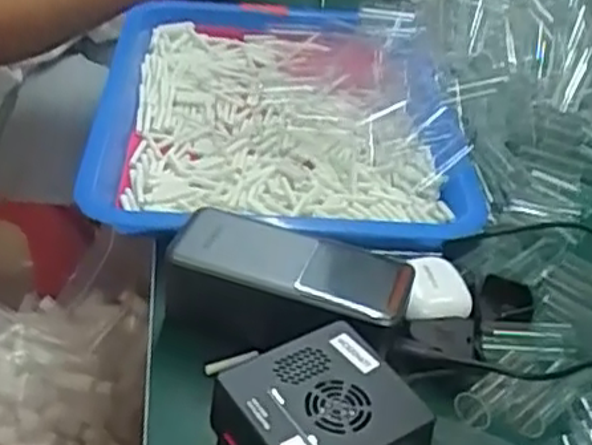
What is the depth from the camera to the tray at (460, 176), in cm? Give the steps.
Edges: (75, 186), (488, 211)
Physical size parallel to the image plane ≈ 31.6 cm
Apparent size = √((488 - 75)² + (211 - 186)²) = 414 px
Focal length ≈ 790 px
Depth = focal length · physical size / apparent size = 790 · 31.6 / 414 = 60.3 cm
